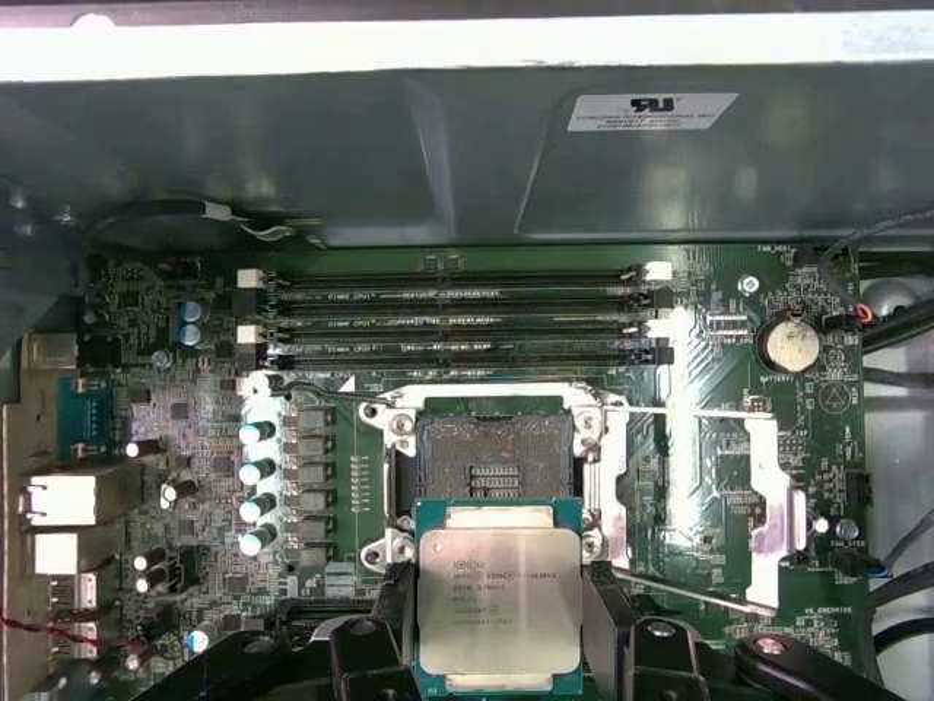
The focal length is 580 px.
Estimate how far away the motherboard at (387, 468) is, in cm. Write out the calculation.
Physical span ~ 28.2 cm
Edges: (96, 477), (862, 456)
Apparent span = sqrt((862 - 96)**2 + (477 - 456)**2) = 766 px
Distance = focal length * physical span / apparent span = 580 * 28.2 / 766 = 21.4 cm
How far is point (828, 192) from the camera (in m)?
0.168
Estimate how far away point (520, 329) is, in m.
0.221
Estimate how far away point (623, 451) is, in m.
0.219
